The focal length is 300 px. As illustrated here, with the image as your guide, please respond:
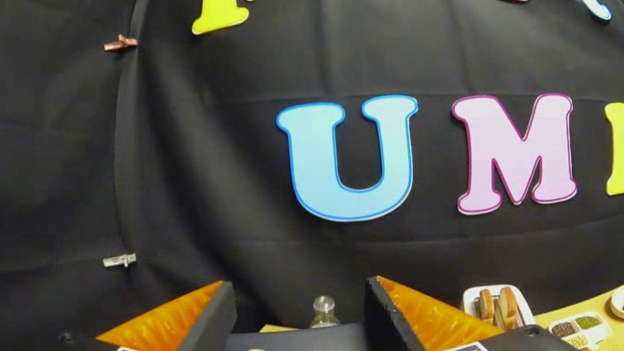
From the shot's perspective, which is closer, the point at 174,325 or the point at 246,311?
the point at 174,325

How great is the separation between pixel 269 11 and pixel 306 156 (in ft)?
1.609

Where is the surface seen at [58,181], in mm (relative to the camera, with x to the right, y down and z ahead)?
(-624, 29, 519)

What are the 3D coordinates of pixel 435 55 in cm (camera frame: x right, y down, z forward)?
(30.9, -32.9, 61.7)

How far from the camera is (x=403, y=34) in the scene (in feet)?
2.079

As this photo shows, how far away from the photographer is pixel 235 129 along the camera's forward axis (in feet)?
2.362

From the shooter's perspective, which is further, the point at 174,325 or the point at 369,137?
the point at 369,137

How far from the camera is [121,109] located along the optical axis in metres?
0.729

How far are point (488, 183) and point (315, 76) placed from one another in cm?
51.1

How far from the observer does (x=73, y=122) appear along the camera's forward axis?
570 millimetres

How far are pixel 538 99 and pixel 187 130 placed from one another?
36.45 inches

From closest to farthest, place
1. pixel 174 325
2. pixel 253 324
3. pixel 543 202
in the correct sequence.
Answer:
pixel 174 325 → pixel 543 202 → pixel 253 324

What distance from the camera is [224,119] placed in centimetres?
72.7

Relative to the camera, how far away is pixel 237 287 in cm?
71.0

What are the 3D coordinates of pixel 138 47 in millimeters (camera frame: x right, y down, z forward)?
(-571, -473, 754)

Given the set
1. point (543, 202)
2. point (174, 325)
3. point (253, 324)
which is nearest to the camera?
point (174, 325)

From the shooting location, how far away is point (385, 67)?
0.650 meters

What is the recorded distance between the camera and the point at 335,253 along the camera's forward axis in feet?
2.160

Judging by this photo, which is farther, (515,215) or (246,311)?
(246,311)

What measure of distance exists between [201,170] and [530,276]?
92.0 centimetres

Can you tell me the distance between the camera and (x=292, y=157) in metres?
0.683

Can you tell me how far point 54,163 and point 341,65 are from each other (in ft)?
2.551

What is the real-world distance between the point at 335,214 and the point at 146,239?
545 millimetres
